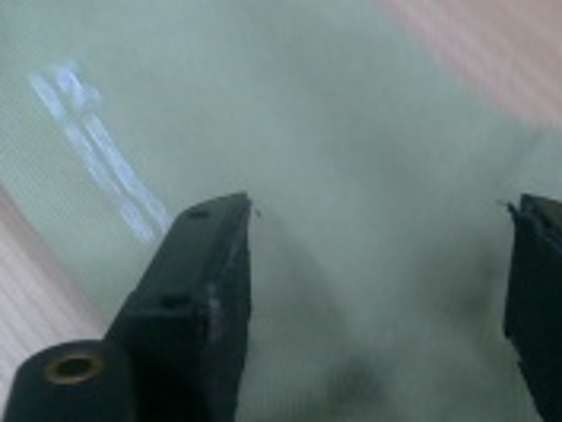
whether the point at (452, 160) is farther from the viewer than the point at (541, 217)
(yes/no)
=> yes
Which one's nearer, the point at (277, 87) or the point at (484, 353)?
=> the point at (484, 353)
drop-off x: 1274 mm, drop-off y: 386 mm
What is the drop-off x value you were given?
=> The drop-off x value is 1274 mm.
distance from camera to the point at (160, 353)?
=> 0.068 m
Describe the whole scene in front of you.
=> A pale green piece of fabric with a pair of whitish stripes lies on a light wood-grain surface. My two dark gripper fingers reach in from the lower left and the right, and the image is rather blurry.
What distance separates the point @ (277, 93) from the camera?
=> 0.118 m
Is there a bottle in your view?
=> No, there isn't.
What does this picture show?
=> It shows a pale green cloth with white markings on a light wooden surface, seen between two dark gripper fingers.
